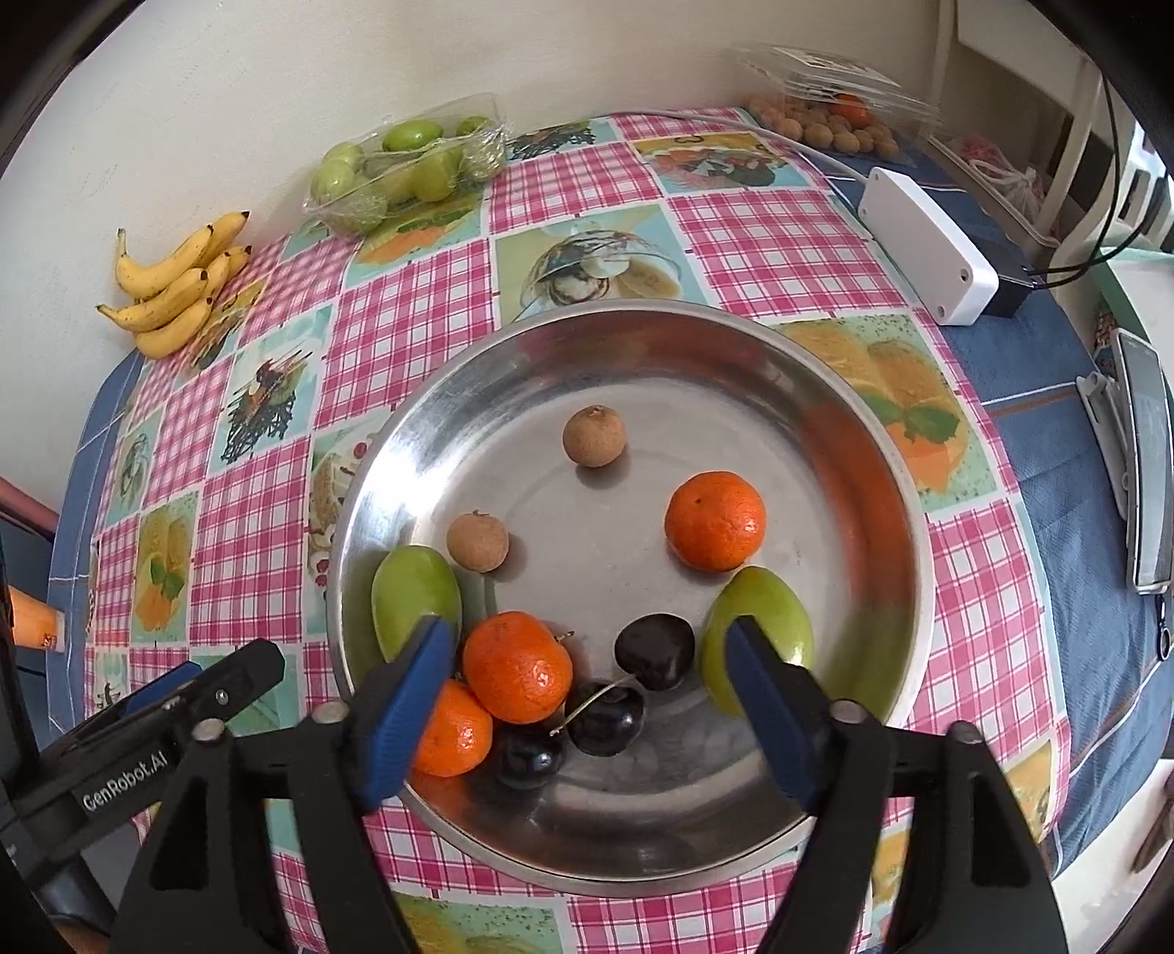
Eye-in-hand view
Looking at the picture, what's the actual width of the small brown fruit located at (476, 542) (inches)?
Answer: 1.0
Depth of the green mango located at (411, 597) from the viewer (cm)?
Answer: 15.5
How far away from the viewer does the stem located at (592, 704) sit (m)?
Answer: 0.141
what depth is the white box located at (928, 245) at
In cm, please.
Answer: 17.5
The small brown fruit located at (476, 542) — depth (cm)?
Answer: 17.0
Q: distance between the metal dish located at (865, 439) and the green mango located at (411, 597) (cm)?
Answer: 18.2
